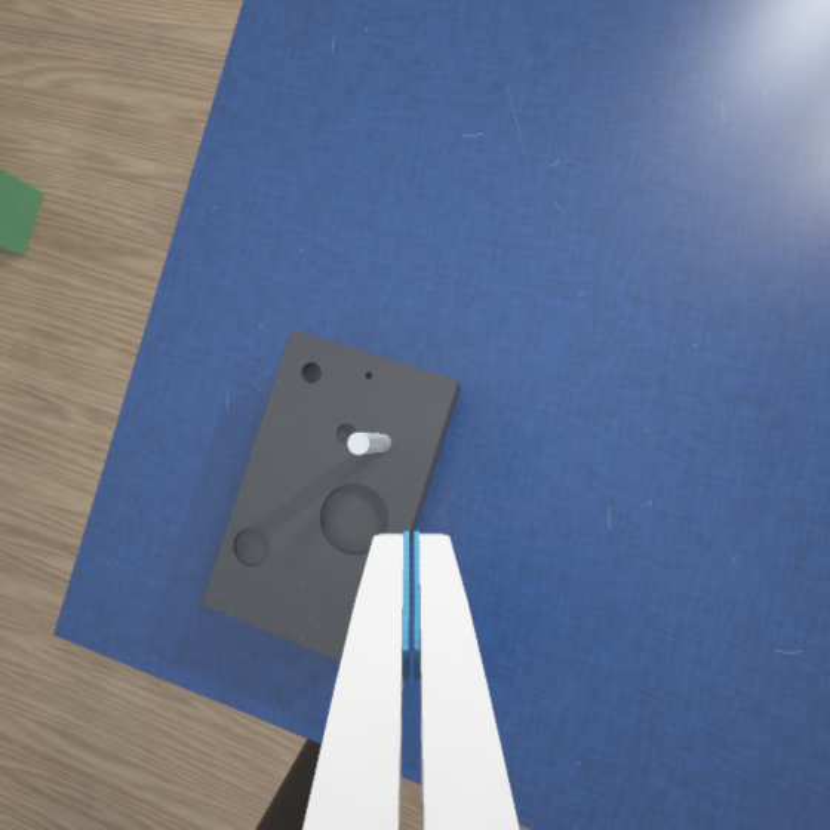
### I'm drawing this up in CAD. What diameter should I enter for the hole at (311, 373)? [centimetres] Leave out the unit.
1.2

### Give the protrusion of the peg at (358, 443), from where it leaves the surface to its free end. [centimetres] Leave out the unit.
5.1

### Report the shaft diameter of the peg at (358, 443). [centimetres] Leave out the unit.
1.0

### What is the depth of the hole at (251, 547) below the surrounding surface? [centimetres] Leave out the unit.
0.3

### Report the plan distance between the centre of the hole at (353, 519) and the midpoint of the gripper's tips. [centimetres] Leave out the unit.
5.4

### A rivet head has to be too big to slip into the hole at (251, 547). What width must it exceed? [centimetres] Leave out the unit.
2.1

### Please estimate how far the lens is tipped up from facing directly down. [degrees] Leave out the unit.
8

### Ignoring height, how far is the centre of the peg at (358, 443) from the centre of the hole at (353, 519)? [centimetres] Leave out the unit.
4.4

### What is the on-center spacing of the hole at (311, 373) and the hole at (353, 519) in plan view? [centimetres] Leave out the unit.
8.4

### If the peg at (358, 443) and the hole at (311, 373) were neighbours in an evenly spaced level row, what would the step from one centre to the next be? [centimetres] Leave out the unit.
5.7

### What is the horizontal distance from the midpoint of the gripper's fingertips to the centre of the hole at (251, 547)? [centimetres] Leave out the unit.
11.5

